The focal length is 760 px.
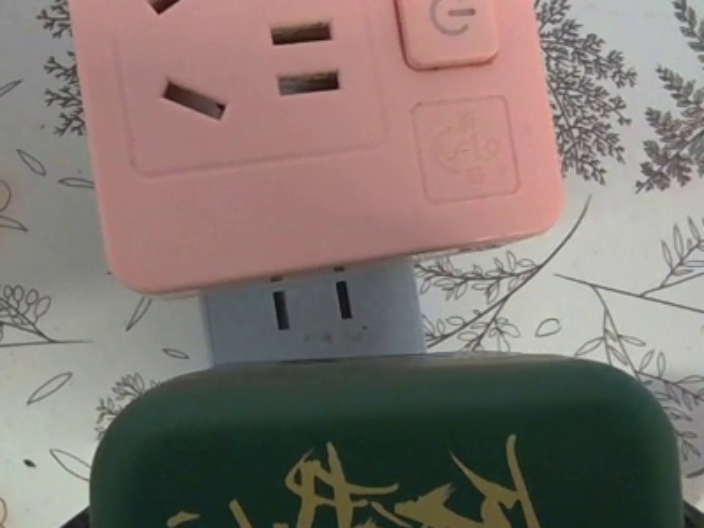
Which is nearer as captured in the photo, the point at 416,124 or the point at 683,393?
the point at 416,124

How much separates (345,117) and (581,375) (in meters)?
0.043

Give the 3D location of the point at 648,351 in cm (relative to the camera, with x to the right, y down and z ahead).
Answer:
(7.7, 2.2, 19.4)

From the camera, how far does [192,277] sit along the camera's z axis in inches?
3.63

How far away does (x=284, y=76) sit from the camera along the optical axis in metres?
0.095

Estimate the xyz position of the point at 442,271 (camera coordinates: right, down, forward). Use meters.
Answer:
(0.022, 0.002, 0.186)

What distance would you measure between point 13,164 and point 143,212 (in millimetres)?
95

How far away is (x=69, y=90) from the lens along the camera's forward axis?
0.570 feet

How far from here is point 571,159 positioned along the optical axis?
0.193 metres

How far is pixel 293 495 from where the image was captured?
0.226 ft

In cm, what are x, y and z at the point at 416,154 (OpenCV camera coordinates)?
(0.8, -1.4, 9.7)

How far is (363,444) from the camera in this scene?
7.0 cm

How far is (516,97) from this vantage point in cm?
10.0

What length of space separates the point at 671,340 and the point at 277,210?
14.0cm

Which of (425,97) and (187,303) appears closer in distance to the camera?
(425,97)

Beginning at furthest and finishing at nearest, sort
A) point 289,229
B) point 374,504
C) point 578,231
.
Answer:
point 578,231, point 289,229, point 374,504

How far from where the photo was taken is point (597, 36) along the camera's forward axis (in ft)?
0.642

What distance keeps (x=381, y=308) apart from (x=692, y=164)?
0.101 m

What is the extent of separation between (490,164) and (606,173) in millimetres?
107

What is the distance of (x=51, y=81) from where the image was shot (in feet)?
0.568

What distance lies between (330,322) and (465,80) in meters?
0.068

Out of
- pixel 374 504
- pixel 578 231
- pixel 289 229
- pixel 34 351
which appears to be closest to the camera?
pixel 374 504

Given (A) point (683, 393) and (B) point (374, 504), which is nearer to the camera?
(B) point (374, 504)
